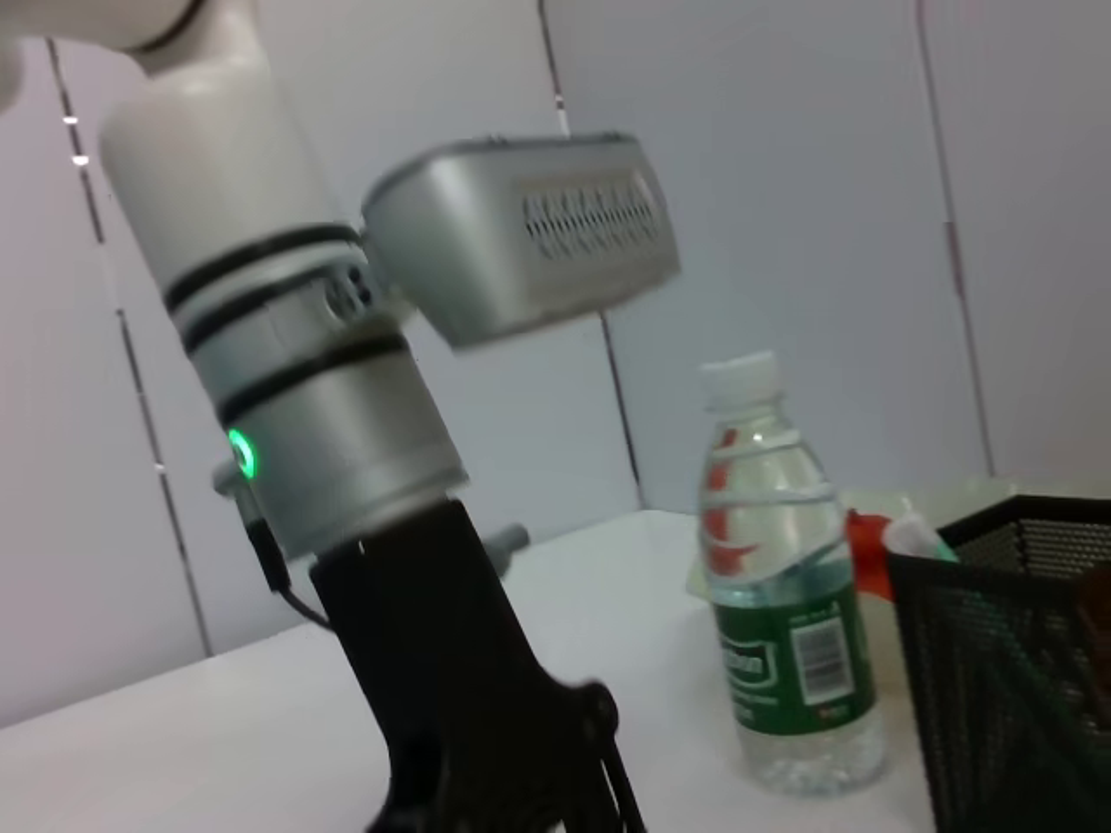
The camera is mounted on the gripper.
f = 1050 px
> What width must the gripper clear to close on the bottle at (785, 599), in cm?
It's about 6.0 cm across.
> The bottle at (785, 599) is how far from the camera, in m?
It's 0.412 m away.
